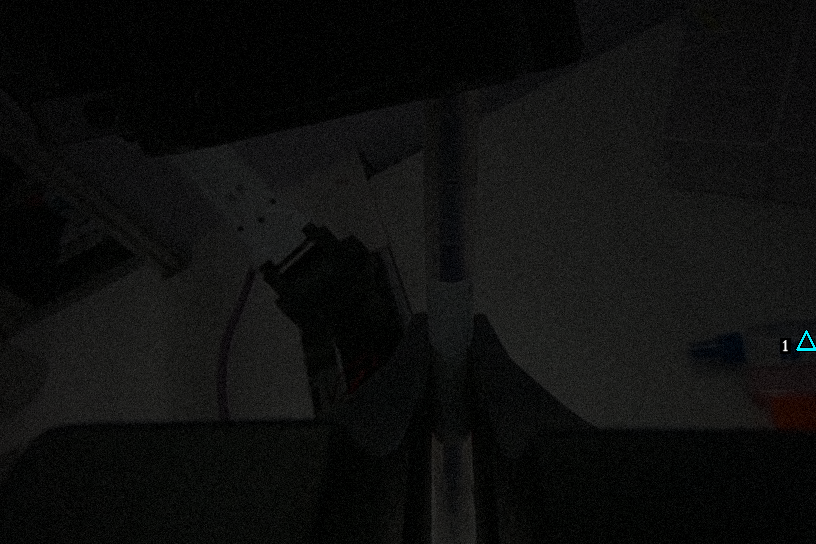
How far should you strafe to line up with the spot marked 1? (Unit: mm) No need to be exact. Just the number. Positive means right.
252

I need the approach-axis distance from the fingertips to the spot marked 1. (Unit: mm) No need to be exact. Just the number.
119

